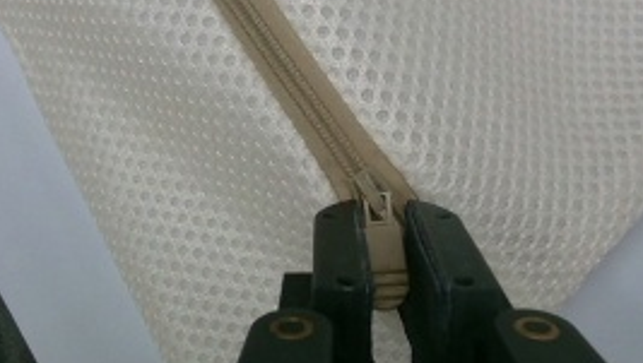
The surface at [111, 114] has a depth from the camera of 13.6 cm.
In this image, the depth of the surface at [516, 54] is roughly 11.5 cm.
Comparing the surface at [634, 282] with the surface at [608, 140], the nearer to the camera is the surface at [608, 140].
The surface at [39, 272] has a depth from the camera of 15.6 cm.
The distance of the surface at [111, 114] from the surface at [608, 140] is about 11.9 cm.
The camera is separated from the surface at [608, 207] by 11.0 cm.
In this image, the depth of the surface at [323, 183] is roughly 10.2 cm.
